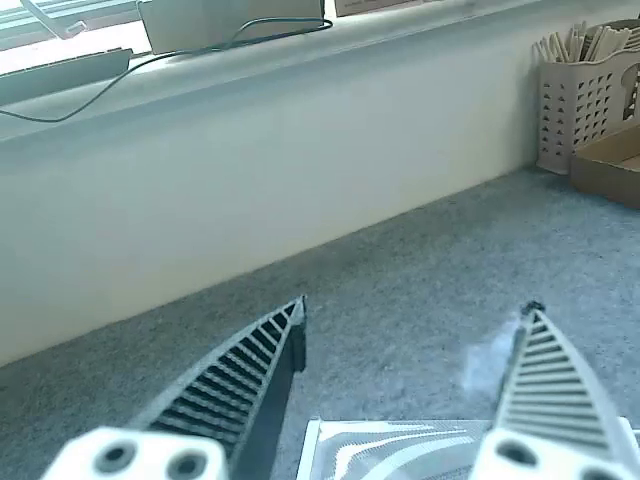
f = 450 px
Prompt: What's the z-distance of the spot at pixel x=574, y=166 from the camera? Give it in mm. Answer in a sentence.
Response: From where the picture was taken, the spot at pixel x=574, y=166 is about 623mm away.

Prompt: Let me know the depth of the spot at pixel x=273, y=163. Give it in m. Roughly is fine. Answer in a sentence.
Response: The spot at pixel x=273, y=163 has a depth from the camera of 0.54m.

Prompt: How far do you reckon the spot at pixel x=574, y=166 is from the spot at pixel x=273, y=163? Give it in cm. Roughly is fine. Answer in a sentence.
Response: The 3D distance between the spot at pixel x=574, y=166 and the spot at pixel x=273, y=163 comes to 41cm.

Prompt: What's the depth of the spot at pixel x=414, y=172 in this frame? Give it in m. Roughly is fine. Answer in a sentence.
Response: Measured from the camera, the spot at pixel x=414, y=172 is 0.62m away.

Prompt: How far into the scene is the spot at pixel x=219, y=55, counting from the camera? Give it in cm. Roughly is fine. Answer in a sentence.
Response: The spot at pixel x=219, y=55 has a depth from the camera of 46cm.

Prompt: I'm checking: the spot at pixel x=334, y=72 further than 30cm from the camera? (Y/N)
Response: Y.

